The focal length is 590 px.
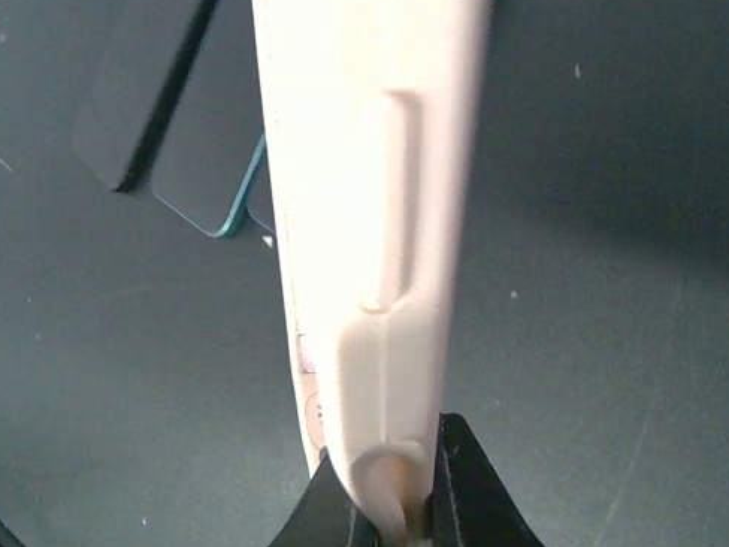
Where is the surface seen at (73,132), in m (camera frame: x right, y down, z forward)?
(-0.186, -0.091, 0.375)

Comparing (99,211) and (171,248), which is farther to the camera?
(99,211)

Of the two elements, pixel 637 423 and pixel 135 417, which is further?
pixel 135 417

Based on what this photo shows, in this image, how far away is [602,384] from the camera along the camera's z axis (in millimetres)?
191

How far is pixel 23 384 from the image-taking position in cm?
38.6

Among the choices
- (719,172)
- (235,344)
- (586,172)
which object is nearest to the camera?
(719,172)

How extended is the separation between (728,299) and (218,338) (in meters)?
0.217

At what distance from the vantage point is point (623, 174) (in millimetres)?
191

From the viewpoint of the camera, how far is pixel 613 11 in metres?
0.196

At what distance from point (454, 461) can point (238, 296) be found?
0.719ft

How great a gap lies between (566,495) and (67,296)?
0.308 m

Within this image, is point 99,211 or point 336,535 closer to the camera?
point 336,535

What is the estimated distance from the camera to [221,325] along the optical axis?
0.949 feet

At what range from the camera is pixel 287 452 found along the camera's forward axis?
261 millimetres

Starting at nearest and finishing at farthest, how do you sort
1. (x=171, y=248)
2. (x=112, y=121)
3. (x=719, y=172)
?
(x=719, y=172), (x=171, y=248), (x=112, y=121)

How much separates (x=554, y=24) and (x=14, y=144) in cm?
38.5

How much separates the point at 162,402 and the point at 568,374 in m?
0.209

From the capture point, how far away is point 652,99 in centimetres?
18.7

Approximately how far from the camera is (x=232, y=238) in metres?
0.290

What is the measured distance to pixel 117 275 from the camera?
1.114 feet

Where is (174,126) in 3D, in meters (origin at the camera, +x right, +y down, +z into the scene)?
(-0.103, -0.080, 0.315)

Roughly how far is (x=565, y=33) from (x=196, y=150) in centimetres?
18.8

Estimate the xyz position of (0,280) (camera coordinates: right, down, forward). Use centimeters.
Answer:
(-25.4, 0.4, 41.4)
